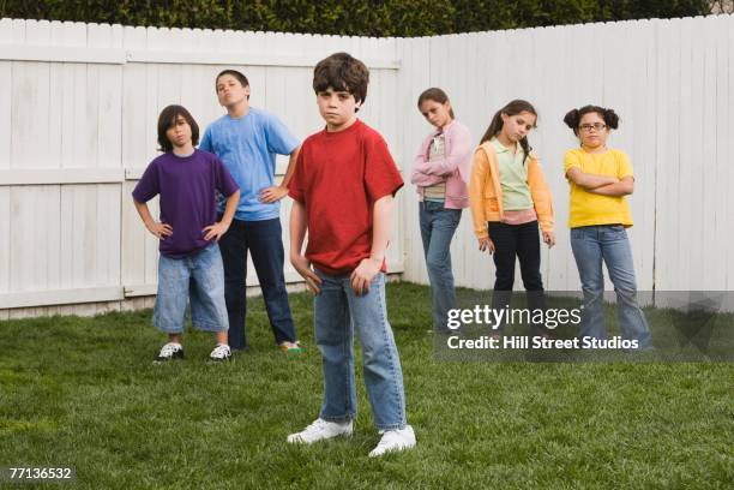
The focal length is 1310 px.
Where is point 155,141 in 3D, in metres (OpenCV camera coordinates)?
(-1.62, -0.79, 10.01)

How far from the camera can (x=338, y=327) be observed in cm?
573

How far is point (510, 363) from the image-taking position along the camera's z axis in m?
7.60

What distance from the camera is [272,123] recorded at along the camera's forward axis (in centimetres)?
821

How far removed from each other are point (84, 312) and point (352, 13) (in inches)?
151

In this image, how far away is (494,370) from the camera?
7.39 m

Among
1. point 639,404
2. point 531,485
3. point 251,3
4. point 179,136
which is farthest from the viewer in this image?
point 251,3

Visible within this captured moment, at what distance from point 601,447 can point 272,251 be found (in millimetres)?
3176

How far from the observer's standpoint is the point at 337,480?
5.14 m

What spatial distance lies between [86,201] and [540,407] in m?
4.57

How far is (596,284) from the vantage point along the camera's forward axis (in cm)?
800

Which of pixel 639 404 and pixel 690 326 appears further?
pixel 690 326

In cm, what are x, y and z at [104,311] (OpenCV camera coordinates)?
(-198, 50, 991)

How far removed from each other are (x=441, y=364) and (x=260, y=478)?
2.54m

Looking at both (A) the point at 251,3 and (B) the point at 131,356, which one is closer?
(B) the point at 131,356

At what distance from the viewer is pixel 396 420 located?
18.4ft

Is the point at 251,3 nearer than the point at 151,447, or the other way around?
the point at 151,447

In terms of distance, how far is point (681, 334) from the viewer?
864 cm

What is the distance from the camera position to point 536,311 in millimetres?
8547

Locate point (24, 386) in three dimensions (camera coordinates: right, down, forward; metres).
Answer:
(-1.88, 0.77, 7.19)

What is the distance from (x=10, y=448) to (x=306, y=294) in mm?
5127

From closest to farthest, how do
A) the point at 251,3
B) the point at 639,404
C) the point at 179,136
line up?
the point at 639,404 → the point at 179,136 → the point at 251,3

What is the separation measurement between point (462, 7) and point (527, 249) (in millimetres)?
5031
